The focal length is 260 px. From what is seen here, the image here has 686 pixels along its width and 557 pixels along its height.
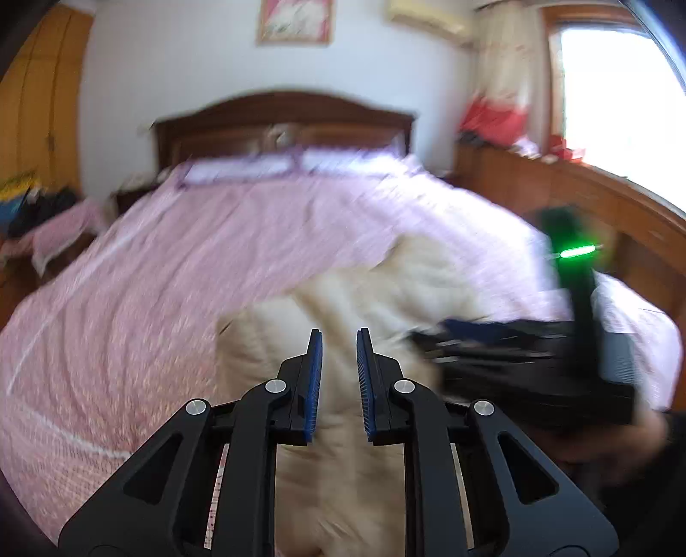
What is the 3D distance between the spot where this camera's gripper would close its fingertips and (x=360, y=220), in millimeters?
695

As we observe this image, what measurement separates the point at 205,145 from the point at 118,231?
1080mm

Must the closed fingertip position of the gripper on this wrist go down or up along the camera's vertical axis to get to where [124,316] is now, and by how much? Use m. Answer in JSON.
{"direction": "down", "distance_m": 0.042}

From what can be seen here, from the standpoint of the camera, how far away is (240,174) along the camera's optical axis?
4.427 ft

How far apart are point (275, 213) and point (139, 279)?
0.484 m

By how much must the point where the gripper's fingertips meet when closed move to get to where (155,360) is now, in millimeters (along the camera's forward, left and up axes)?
(157, 257, -87)

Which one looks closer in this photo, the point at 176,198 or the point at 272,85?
the point at 176,198

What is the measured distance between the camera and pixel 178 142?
1454mm

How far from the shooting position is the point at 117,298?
1.291 feet

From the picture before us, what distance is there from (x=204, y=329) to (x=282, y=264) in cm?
22.8

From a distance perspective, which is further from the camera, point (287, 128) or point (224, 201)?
point (287, 128)

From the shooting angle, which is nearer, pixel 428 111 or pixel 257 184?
pixel 257 184

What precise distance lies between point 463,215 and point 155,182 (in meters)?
1.846

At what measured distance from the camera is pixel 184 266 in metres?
0.521

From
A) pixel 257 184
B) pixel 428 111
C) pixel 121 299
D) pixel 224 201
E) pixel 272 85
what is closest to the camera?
pixel 121 299

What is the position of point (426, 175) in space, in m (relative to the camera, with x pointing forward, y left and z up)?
(1.593, -0.586, 0.658)

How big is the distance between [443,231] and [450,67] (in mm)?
2030

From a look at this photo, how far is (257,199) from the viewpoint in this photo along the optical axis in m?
0.976

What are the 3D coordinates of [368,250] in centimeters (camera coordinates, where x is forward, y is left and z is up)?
(60.5, -6.9, 5.5)

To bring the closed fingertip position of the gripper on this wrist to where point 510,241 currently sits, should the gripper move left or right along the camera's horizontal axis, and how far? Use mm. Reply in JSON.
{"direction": "right", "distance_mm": 555}

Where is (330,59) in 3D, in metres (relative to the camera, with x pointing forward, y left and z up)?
(1.471, 0.058, 1.609)

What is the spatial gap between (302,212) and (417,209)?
0.425 meters

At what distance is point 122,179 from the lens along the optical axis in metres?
1.462

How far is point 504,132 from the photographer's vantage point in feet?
5.066

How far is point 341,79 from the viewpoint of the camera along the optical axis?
1576mm

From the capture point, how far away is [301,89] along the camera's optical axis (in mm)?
1544

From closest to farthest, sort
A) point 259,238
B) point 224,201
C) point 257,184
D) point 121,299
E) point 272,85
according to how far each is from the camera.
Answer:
point 121,299 < point 259,238 < point 224,201 < point 257,184 < point 272,85
